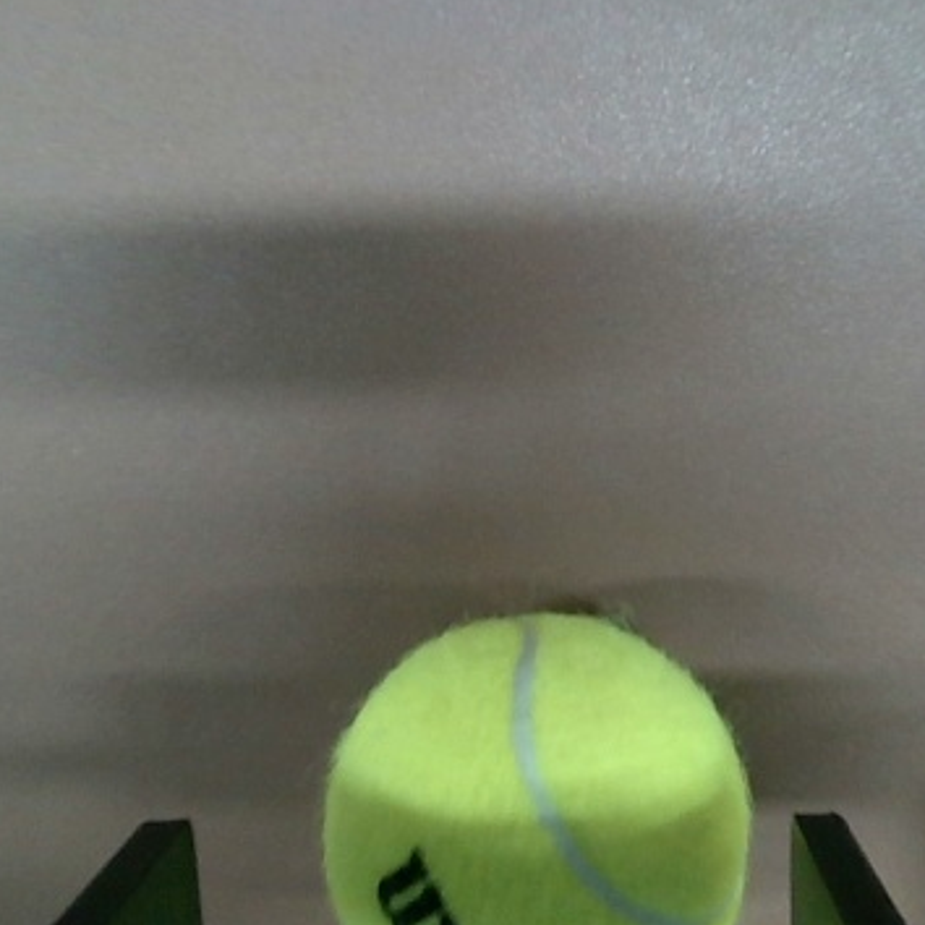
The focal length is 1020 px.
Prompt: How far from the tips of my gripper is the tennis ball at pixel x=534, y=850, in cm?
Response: 3.6

